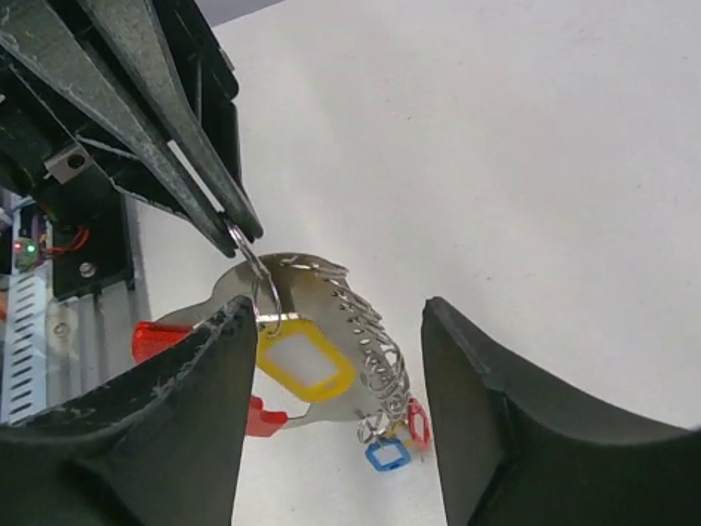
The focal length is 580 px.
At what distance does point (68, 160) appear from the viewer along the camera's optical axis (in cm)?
45.2

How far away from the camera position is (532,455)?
0.065 meters

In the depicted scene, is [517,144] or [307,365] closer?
[307,365]

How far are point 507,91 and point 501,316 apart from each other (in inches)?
9.62

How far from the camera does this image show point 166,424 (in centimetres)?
7.6

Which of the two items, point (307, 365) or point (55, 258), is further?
point (55, 258)

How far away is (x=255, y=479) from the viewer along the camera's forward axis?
37.1 centimetres

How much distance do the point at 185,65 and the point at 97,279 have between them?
340mm

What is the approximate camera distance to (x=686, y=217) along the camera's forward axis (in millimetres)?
424

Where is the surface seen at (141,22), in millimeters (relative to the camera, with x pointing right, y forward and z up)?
(-59, 159, 68)

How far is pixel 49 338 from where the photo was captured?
470 millimetres

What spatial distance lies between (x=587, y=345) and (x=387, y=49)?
38.5cm

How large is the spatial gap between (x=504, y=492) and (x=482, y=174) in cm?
43.2

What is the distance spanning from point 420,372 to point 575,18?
0.423 metres

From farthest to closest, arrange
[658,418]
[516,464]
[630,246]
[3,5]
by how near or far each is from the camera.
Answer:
[630,246] → [658,418] → [3,5] → [516,464]

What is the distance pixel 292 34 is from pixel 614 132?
0.378 m

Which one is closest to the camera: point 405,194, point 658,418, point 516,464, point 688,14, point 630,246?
point 516,464

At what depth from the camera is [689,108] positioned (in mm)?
485

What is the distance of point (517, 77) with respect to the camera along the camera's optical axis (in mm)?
548

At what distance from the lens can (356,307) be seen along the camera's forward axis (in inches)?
7.64

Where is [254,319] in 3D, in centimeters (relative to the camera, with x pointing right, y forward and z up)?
(-2.3, 14.1, -1.4)

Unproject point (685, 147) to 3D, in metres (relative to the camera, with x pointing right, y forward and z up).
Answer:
(0.271, 0.462, 0.094)

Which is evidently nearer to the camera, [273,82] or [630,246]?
[630,246]
